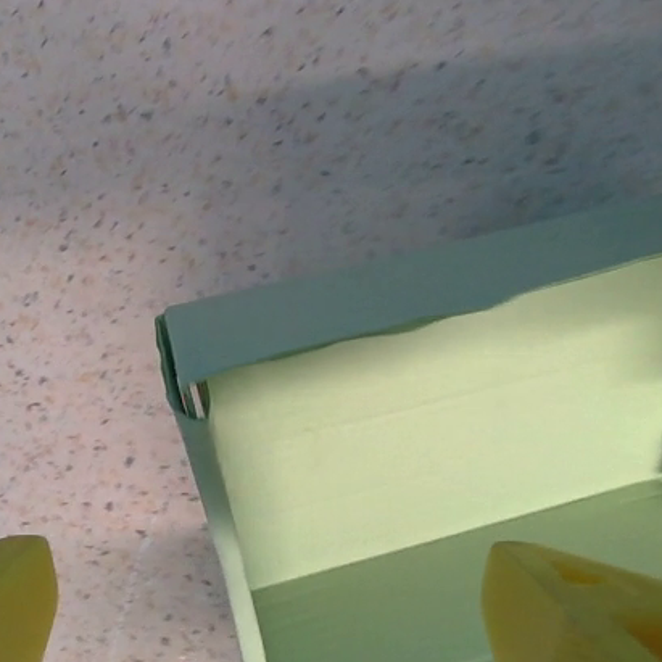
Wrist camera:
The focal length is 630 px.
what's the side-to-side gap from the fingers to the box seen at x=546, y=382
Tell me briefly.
Probably 7.8 cm to the right.

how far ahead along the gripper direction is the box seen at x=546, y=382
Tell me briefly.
Roughly 8.5 cm.

